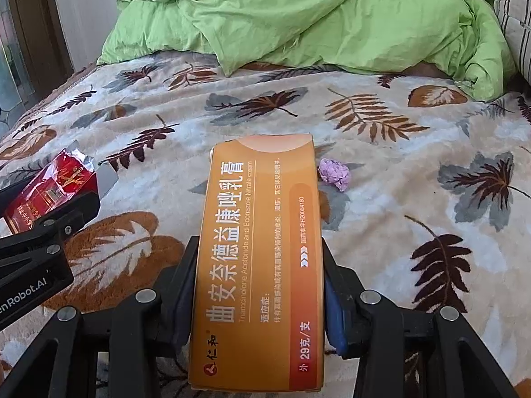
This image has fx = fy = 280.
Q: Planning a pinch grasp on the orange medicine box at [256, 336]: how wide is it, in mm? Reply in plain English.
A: Somewhere near 45 mm.
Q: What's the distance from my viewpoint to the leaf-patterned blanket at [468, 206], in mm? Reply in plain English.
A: About 225 mm from the camera.
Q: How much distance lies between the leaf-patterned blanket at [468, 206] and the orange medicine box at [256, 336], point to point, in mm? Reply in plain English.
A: The distance is about 267 mm.
